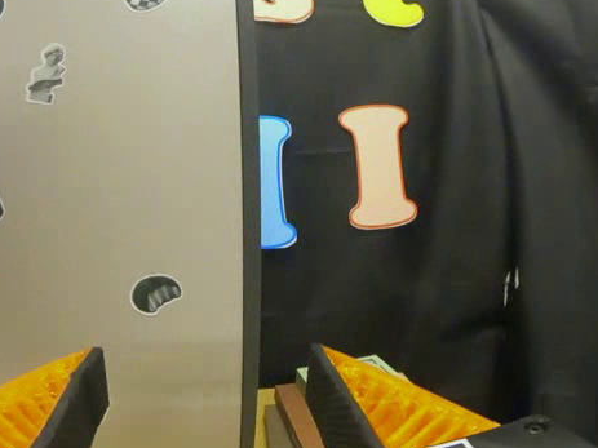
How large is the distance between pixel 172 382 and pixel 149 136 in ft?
0.928

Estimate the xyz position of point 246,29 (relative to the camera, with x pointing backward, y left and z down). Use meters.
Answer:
(-0.332, 0.040, -0.198)

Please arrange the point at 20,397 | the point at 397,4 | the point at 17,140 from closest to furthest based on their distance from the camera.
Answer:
the point at 20,397 < the point at 17,140 < the point at 397,4

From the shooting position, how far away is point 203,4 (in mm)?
321

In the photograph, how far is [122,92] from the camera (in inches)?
12.69

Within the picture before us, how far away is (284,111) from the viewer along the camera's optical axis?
3.231 feet

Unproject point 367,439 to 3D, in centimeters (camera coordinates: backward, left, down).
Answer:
(-9.3, -2.1, 6.3)

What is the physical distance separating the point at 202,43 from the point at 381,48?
80.3cm

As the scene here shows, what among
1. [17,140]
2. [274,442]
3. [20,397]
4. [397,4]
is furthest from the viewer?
[397,4]

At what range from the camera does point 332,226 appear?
1.021 m

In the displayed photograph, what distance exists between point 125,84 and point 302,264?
76.4cm

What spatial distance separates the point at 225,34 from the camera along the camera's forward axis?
0.331m

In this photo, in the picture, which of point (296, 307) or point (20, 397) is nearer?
point (20, 397)

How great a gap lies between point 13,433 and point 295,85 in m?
1.016

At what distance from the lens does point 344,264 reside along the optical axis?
1028mm

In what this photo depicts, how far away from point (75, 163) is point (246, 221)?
16.6cm

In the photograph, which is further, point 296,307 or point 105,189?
point 296,307

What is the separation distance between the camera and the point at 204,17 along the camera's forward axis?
12.75 inches

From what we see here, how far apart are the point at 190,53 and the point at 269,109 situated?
666mm

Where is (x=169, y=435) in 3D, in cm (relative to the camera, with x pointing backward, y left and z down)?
(-40.6, 13.1, 28.2)

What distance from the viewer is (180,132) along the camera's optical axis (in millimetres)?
340

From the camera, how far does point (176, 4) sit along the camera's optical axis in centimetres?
31.6

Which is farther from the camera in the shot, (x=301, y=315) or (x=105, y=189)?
(x=301, y=315)
